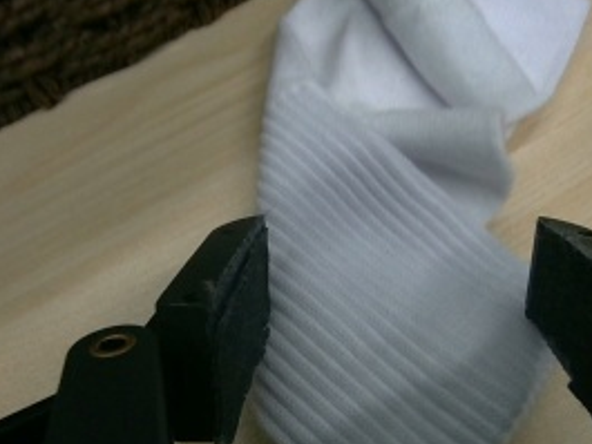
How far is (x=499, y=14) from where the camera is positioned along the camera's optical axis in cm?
15.3

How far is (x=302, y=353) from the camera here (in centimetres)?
9.7

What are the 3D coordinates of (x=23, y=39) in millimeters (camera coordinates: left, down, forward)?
(70, -48, 135)

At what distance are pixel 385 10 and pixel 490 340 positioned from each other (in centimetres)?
10.8

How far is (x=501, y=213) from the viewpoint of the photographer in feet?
0.366

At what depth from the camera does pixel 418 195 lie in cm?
10.9

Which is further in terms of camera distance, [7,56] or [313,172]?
[7,56]

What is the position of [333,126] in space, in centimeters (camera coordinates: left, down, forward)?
(-1.0, -2.4, 12.2)

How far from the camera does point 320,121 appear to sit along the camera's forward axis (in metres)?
0.123

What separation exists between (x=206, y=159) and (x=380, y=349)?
78 millimetres

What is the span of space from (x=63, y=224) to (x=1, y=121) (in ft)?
0.124

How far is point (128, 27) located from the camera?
0.148 m

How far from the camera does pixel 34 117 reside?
154 millimetres

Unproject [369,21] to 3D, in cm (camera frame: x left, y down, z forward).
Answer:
(-2.4, -6.5, 15.5)

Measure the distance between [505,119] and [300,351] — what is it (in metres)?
0.091

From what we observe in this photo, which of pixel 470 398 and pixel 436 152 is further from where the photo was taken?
pixel 436 152

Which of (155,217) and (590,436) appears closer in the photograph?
(590,436)

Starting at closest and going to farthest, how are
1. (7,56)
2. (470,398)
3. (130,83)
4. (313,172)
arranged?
(470,398), (313,172), (7,56), (130,83)

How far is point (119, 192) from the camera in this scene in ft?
0.465

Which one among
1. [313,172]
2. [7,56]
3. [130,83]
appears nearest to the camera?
[313,172]

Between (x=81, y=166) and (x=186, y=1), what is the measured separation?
0.192ft

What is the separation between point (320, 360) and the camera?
96 mm

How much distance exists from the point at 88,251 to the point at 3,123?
48 millimetres
